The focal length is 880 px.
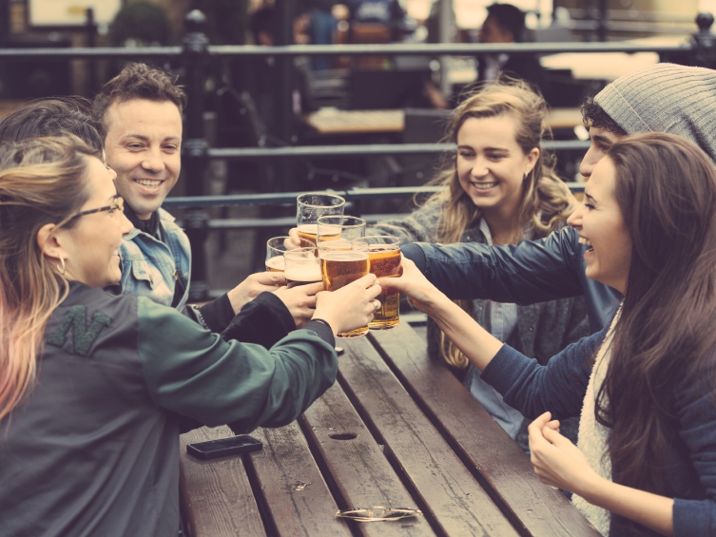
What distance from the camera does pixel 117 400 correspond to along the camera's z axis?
4.73ft

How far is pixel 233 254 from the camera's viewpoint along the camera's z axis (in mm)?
6328

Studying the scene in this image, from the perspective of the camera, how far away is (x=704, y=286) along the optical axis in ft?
5.06

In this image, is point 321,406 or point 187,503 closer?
point 187,503

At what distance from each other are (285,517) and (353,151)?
2893 mm

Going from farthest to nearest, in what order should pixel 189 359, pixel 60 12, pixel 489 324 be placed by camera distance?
pixel 60 12
pixel 489 324
pixel 189 359

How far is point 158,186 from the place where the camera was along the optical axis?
7.92 ft

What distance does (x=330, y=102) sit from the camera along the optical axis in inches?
301

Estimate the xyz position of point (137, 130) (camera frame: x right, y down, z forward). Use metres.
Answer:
(-0.60, -0.37, 2.39)

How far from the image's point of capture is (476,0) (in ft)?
52.9

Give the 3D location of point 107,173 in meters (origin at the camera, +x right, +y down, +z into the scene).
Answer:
(-0.45, -0.17, 1.60)

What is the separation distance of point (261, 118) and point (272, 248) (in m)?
4.27

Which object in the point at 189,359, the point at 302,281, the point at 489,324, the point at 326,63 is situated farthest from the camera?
the point at 326,63

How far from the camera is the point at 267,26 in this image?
7.38m

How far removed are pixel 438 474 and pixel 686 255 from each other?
635mm

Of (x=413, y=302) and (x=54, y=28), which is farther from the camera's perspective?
(x=54, y=28)

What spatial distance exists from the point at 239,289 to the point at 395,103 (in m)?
4.90

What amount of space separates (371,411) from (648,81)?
39.1 inches

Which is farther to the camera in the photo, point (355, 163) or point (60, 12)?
point (60, 12)

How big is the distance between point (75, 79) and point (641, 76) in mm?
7756

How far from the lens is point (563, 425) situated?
2536 mm

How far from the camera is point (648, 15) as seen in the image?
42.6ft

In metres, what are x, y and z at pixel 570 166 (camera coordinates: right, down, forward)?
(1.42, -0.68, 5.86)
